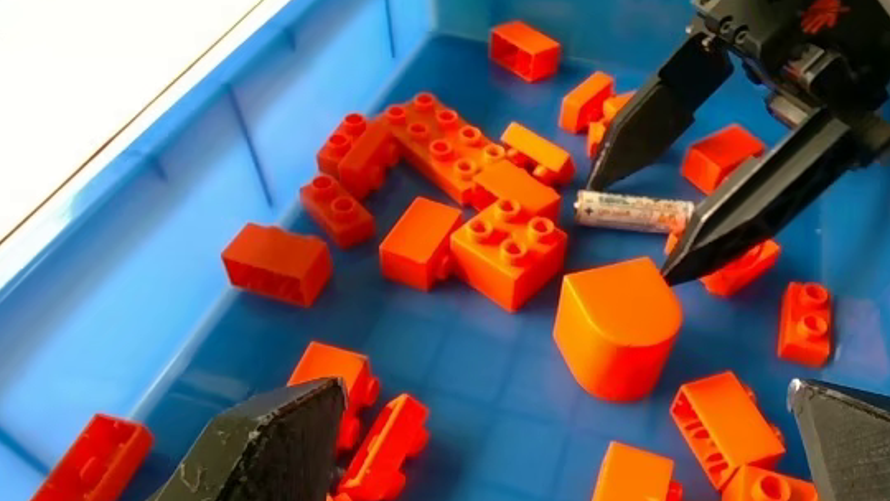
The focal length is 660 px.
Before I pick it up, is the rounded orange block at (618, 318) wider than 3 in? Nope
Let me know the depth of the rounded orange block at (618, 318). 7.6 in
